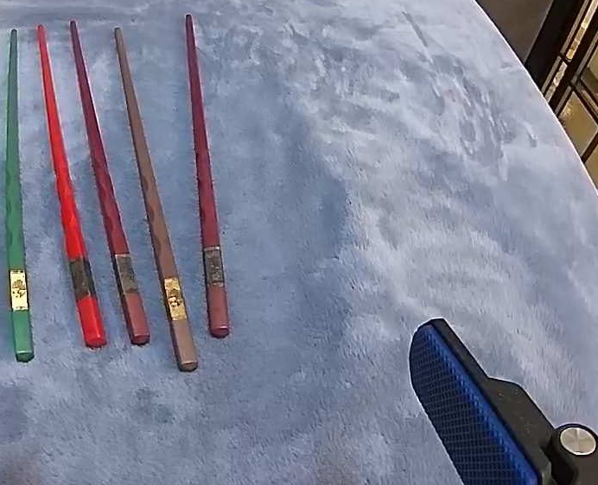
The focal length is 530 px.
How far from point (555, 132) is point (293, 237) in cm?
23.2

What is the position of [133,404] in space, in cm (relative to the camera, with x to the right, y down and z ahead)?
(-5.9, 6.1, 18.5)

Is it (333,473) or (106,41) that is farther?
(106,41)

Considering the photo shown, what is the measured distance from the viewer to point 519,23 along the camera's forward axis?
1.100 metres

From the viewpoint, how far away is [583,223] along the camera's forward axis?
0.984 ft

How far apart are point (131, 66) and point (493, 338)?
25.6 cm

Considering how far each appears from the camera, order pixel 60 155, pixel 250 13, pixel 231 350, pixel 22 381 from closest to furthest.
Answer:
pixel 22 381 → pixel 231 350 → pixel 60 155 → pixel 250 13

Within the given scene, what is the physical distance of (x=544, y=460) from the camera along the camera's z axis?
0.075 metres

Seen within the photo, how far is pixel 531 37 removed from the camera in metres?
1.140

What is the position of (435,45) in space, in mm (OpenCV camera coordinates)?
(112, -150, 391)

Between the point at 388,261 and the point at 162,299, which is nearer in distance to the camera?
the point at 162,299

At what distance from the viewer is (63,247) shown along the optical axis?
0.717ft

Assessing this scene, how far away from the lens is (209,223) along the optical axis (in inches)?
9.48

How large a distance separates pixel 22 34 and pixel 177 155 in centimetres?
15.8

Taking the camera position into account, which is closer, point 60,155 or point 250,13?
point 60,155

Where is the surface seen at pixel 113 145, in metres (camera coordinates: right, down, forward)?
(-0.095, -0.050, 0.261)

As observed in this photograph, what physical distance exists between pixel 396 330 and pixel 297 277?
0.049 meters

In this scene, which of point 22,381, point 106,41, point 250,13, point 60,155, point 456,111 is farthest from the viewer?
point 250,13

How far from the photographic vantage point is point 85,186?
9.47 inches

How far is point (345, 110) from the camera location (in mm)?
312

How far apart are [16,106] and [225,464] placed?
220 millimetres

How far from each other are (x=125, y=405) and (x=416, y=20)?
0.372m

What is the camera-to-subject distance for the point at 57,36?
1.018 feet
